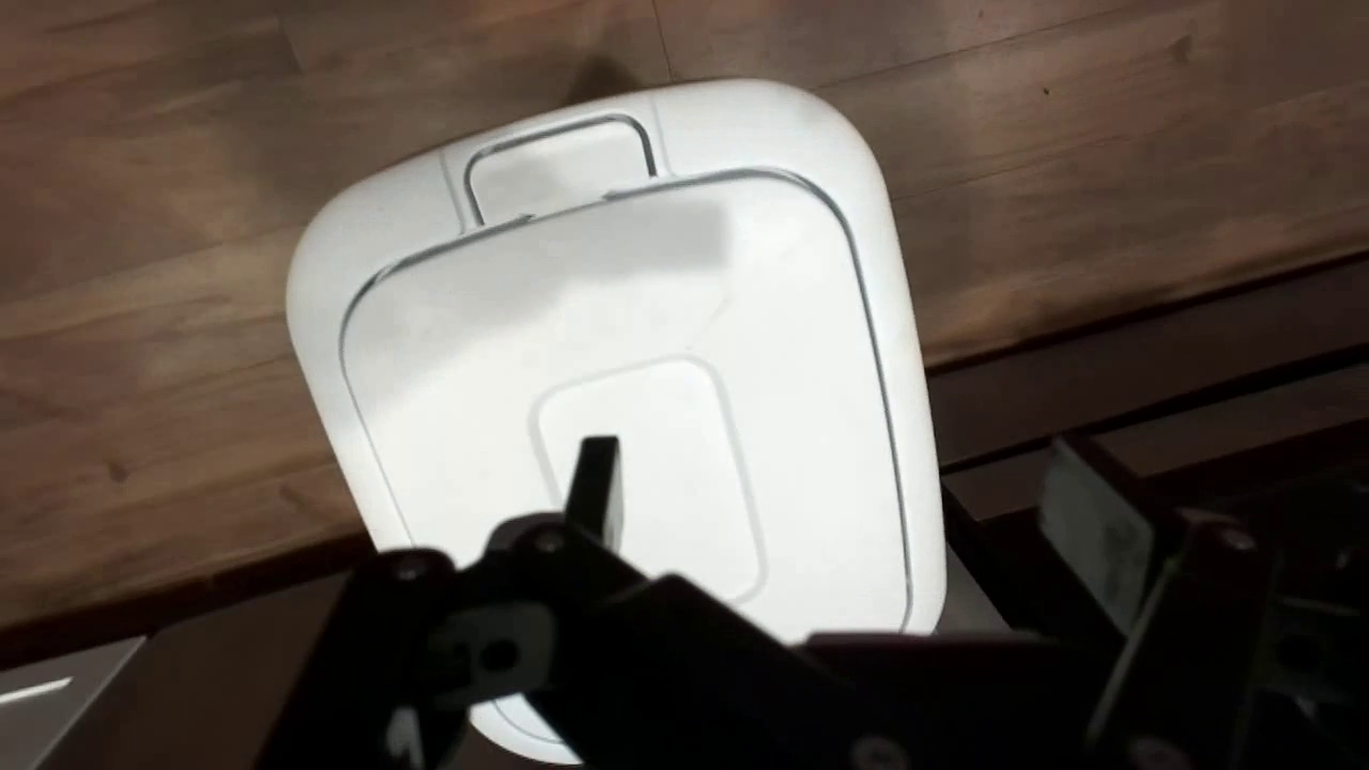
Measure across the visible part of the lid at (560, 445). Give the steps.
Physical size ≈ 25.9 cm
Edges: (384, 476), (879, 390)
Size in pixels = √((879 − 384)² + (476 − 390)²) = 502 px
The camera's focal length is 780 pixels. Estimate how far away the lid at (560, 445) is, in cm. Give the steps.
Distance from the camera = focal length × physical size ÷ size in pixels = 780 × 25.9 ÷ 502 = 40.2 cm
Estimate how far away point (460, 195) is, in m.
0.364
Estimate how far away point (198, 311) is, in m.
0.945
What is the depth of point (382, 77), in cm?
87.2
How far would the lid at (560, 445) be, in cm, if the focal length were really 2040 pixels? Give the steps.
Distance from the camera = focal length × physical size ÷ size in pixels = 2040 × 25.9 ÷ 502 = 105.3 cm
